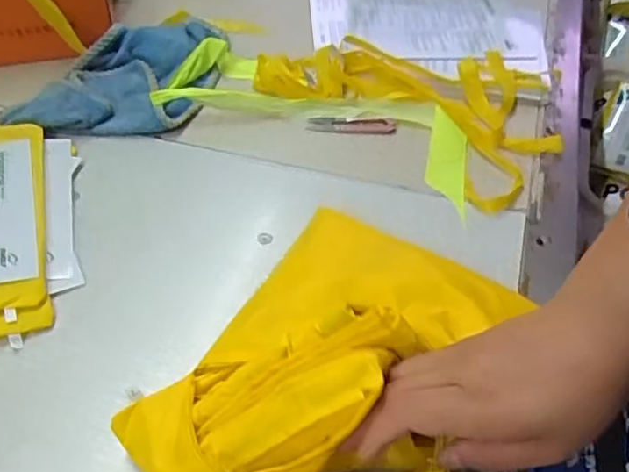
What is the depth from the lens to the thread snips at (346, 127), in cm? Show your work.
Edges: (307, 125), (397, 127)
Actual size across the line of sight: about 10.9 cm
Size in pixels = sqrt((397 - 307)^2 + (127 - 125)^2) = 90 px
Focal length: about 600 px
Distance = focal length * actual size / size in pixels = 600 * 10.9 / 90 = 72.7 cm
